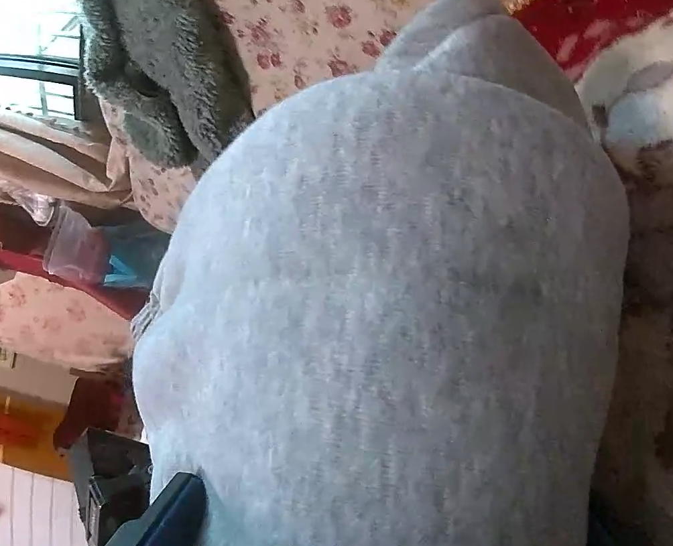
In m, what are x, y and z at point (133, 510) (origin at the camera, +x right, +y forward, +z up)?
(-0.123, 0.187, -0.128)

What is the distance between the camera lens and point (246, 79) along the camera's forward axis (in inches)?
19.37

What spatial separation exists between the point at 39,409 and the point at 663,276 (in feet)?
7.272

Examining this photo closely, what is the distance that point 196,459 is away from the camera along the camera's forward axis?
0.318ft

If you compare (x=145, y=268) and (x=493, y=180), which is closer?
(x=493, y=180)

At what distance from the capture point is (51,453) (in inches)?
58.73

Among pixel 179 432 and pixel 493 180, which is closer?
pixel 493 180

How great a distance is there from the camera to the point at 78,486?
223 mm

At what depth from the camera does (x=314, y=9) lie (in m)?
0.358

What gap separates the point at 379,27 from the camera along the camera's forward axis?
33.0cm

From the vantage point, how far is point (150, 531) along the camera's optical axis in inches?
2.95

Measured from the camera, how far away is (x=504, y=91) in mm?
82

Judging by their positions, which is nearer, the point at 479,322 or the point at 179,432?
the point at 479,322

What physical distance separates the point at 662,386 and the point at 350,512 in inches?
3.34

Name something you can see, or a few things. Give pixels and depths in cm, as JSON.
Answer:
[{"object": "pants", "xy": [385, 331], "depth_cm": 7.7}]

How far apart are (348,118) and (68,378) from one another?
2071mm

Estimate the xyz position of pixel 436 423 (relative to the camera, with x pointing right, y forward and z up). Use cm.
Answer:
(1.8, 6.9, -2.7)

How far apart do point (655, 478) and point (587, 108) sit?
0.164m
